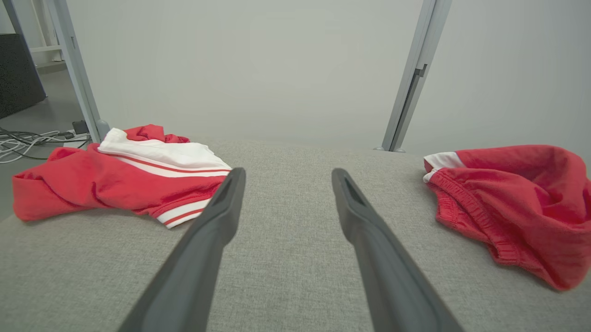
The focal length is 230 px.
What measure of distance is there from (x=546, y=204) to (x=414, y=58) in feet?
1.742

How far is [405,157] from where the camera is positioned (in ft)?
1.314

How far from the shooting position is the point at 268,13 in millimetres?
579

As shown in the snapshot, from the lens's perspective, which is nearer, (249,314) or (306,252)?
(249,314)

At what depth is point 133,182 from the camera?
247 millimetres

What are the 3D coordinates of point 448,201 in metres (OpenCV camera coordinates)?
(0.179, 0.050, 0.260)

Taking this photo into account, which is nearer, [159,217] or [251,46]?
[159,217]

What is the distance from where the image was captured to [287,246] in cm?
22.0

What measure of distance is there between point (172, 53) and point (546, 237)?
820 millimetres

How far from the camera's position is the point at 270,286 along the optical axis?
187mm

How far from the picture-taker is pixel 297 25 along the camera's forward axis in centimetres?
58.6

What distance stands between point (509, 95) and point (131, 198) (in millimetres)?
904

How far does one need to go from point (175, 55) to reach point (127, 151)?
19.79 inches

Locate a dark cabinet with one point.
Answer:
(16, 74)

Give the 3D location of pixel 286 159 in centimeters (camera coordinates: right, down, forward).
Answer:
(-1.2, 0.1, 36.4)

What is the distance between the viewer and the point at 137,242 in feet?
0.711

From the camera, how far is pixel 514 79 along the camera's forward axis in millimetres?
601

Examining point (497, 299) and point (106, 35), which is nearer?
point (497, 299)
